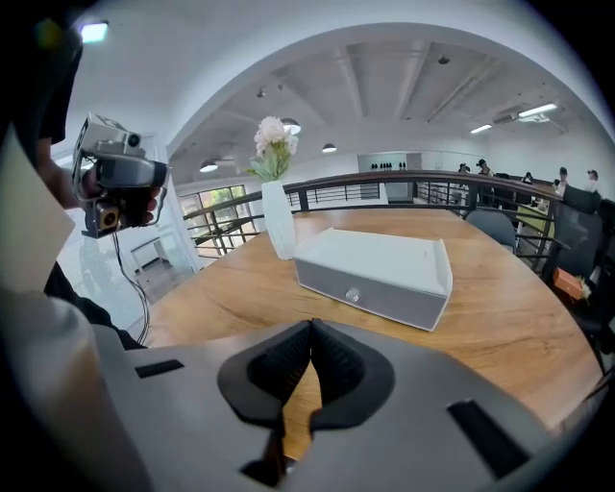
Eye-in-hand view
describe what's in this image A wide-angle gripper view of a wooden table with a flower vase and a white and grey box on it, in a large room with railings and a few people in the background.
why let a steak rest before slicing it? Resting helps the meat hold on to its juices, so less runs out when you cut it.
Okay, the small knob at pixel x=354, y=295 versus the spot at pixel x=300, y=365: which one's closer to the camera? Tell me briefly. The spot at pixel x=300, y=365 is in front.
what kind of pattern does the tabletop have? wood grain
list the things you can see A table, a box with a knob, a vase with a flower, railings, chairs, ceiling lights, some people and a hand-held device at left.
